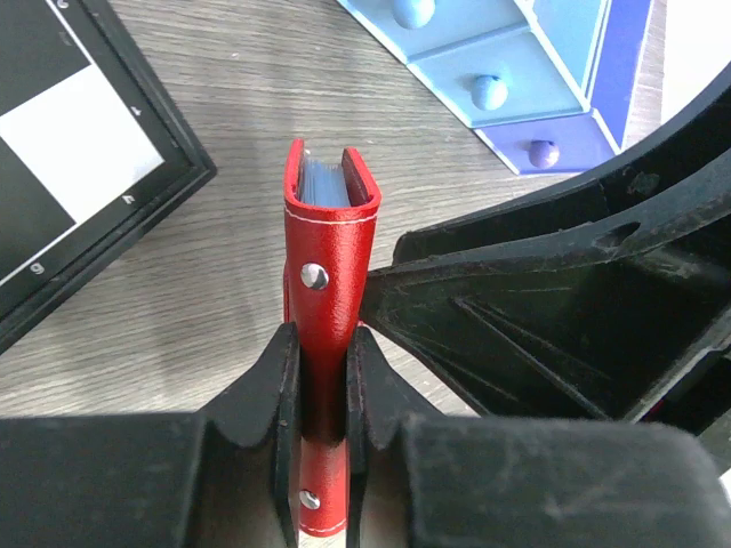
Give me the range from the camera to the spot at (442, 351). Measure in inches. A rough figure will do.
approximately 6 in

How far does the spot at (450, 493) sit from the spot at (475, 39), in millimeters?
approximately 255 mm

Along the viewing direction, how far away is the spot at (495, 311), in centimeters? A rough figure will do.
approximately 14 cm

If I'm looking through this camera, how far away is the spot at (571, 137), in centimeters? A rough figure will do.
approximately 31 cm

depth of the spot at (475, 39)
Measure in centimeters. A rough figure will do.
approximately 25 cm

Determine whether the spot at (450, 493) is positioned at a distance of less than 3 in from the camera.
yep

